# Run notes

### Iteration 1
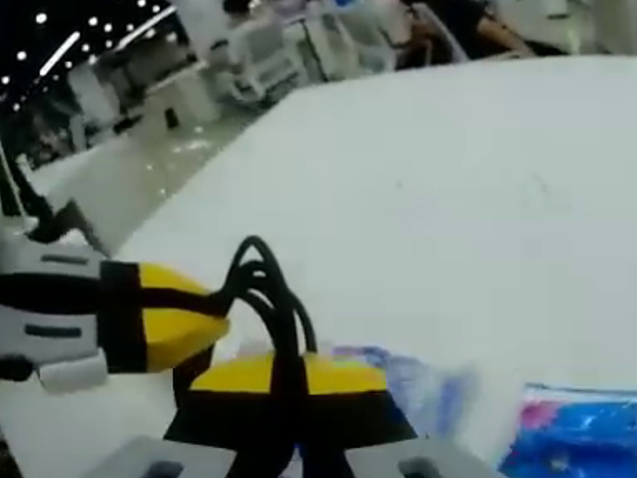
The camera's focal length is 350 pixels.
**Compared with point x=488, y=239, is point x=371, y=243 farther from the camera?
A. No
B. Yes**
B

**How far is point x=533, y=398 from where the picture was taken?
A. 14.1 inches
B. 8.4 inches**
B


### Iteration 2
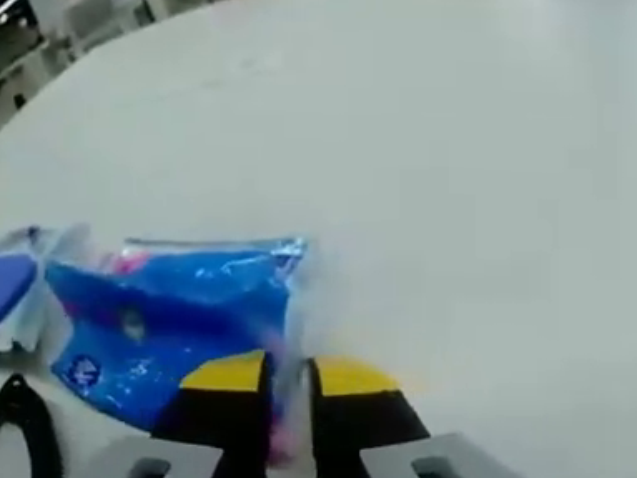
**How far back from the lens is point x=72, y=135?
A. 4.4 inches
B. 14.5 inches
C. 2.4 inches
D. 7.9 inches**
B

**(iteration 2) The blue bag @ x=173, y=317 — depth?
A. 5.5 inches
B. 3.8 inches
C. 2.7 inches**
A

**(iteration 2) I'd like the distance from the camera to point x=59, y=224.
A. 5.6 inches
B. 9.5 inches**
B

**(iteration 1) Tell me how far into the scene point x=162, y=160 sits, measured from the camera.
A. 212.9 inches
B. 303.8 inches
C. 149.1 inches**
C

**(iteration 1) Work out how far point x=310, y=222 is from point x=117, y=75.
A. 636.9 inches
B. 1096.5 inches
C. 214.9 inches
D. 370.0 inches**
C

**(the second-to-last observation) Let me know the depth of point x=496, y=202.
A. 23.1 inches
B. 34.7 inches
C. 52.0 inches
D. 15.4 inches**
D

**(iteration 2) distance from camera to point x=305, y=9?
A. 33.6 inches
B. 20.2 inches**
B

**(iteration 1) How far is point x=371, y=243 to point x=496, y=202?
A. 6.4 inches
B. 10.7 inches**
A

